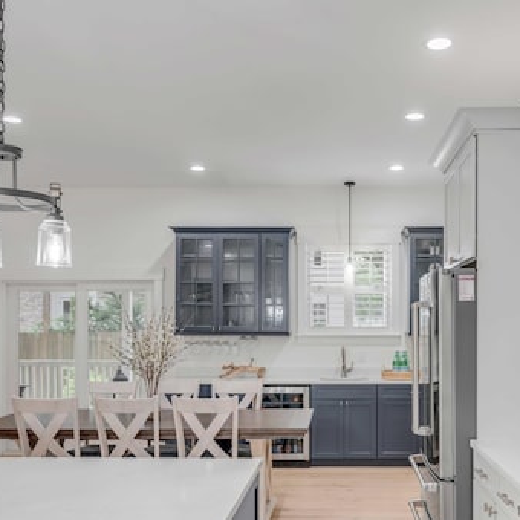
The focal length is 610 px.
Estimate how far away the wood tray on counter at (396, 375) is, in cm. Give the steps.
Opposite edges: (380, 375), (411, 376)
Actual span ~ 32.1 cm
Span in pixels = sqrt((411 - 380)**2 + (376 - 375)**2) = 31 px
Depth = focal length * actual span / span in pixels = 610 * 32.1 / 31 = 631.6 cm
